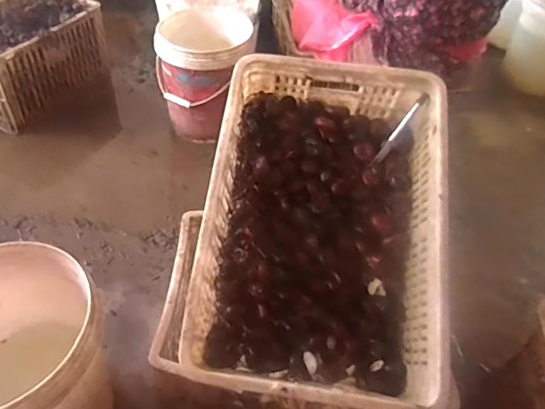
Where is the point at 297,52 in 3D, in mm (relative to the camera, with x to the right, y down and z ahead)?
(88, -531, 1638)

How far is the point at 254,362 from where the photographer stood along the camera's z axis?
812mm

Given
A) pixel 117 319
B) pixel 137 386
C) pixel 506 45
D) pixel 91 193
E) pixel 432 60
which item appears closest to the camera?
pixel 137 386

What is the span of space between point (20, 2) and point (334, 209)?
1549mm

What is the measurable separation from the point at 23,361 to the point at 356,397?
2.434ft

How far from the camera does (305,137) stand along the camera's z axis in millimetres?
886

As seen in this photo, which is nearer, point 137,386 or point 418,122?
point 418,122

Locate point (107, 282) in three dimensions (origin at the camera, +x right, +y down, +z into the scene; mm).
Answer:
(-426, 198, 1249)

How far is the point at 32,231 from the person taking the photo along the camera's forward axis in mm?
1339

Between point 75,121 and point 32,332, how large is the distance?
100.2 centimetres

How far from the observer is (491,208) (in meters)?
1.427

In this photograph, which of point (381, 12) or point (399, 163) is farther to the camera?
point (381, 12)

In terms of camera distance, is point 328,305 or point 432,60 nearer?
point 328,305

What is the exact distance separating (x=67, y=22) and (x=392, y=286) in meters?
1.466

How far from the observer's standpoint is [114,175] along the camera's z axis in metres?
1.560

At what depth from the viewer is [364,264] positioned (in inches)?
33.18

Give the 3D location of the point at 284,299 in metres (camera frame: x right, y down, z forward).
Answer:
(0.017, 0.152, 0.821)

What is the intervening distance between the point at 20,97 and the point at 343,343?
4.537ft

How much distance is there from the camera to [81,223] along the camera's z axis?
137.5cm

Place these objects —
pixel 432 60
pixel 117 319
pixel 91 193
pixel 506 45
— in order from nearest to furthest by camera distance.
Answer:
1. pixel 117 319
2. pixel 432 60
3. pixel 91 193
4. pixel 506 45

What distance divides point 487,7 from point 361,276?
0.805 metres

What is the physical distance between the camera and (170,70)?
4.940ft

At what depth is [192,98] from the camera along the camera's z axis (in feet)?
4.987
